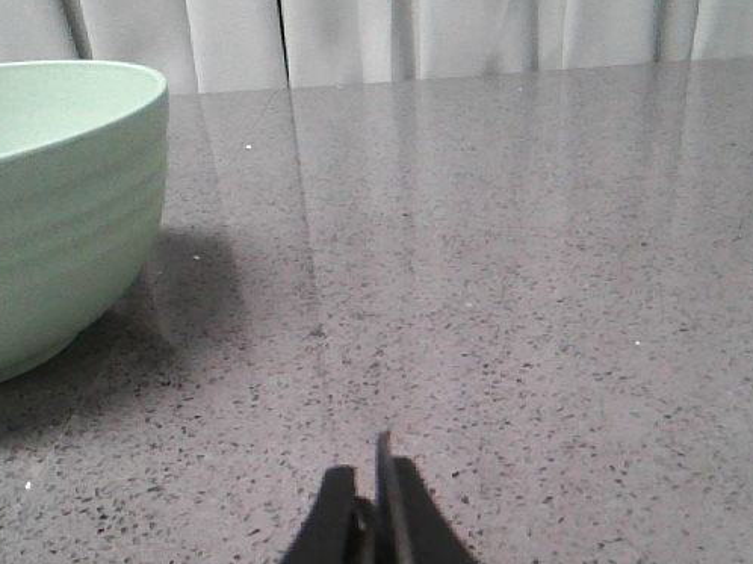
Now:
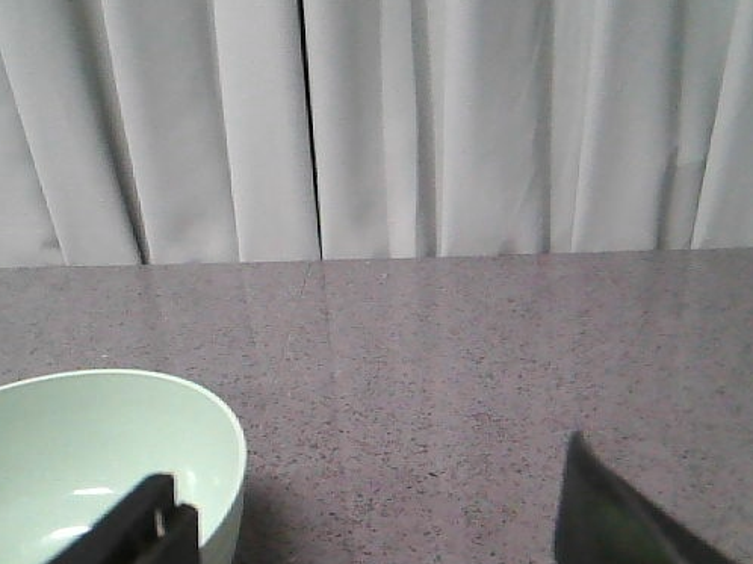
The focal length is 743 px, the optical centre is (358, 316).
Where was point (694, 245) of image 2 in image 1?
[694, 57]
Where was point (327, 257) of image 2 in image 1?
[295, 85]
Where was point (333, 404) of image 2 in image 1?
[295, 177]
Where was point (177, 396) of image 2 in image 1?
[96, 82]
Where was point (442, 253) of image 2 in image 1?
[420, 75]
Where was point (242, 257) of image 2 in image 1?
[201, 87]
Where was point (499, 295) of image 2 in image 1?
[483, 100]
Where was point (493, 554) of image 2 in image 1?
[475, 265]
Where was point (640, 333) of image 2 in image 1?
[638, 115]
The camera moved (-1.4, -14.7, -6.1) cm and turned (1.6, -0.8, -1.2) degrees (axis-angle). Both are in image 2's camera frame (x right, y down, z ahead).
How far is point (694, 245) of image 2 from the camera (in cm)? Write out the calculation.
In image 1: (694, 57)
Lens distortion: small
With the camera's turn undone = (694, 57) rotated by (-1.6, 0.8, 1.2) degrees = (709, 86)
Parallax in y = 86 − 245 = -159 px
Pixels from centre = 86 − 316 = -230 px
Depth = (focal length × move down − pixels from centre × move ahead) / parallax = (743 × (-14.7) − (-230) × (-6.1)) / (-159) = (-10922.1 − 1403) / (-159) = -12325.1 / (-159) = 77.5 cm
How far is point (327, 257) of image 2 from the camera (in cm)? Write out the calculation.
In image 1: (295, 85)
Lens distortion: small
With the camera's turn undone = (295, 85) rotated by (-1.6, 0.8, 1.2) degrees = (311, 107)
Parallax in y = 107 − 257 = -150 px
Pixels from centre = 107 − 316 = -209 px
Depth = (focal length × move down − pixels from centre × move ahead) / parallax = (743 × (-14.7) − (-209) × (-6.1)) / (-150) = (-10922.1 − 1274.9) / (-150) = -12197 / (-150) = 81.3 cm
